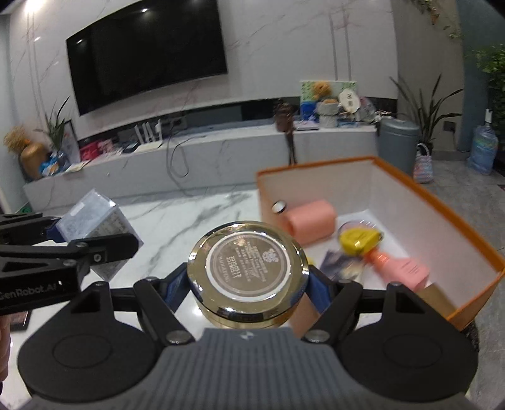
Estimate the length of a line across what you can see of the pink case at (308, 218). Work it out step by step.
Real size: about 6.3 cm
Edge pixels: (304, 204), (317, 242)
Size in pixels = sqrt((317 - 304)^2 + (242 - 204)^2) = 40 px
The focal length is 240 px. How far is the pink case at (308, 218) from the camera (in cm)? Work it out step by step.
Depth = focal length * real size / size in pixels = 240 * 6.3 / 40 = 37.8 cm
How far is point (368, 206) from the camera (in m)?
0.407
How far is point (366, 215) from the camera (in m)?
0.404
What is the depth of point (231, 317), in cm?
10.3
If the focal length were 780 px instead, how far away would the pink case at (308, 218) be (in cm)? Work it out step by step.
Depth = focal length * real size / size in pixels = 780 * 6.3 / 40 = 122.8 cm
